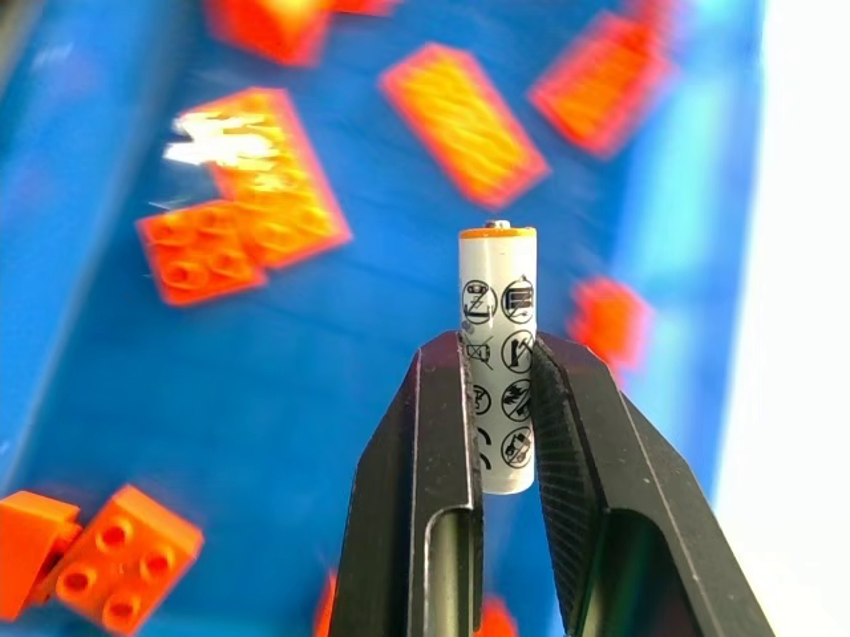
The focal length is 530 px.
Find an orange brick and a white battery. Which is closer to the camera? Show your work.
Orange brick: at (134, 551), depth ≈ 15.0 cm
White battery: at (497, 252), depth ≈ 9.3 cm
Compare the depths: 9.3 < 15.0
Closer to the camera: white battery
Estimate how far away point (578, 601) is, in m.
0.065
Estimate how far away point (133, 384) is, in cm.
16.6
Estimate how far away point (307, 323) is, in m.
0.187
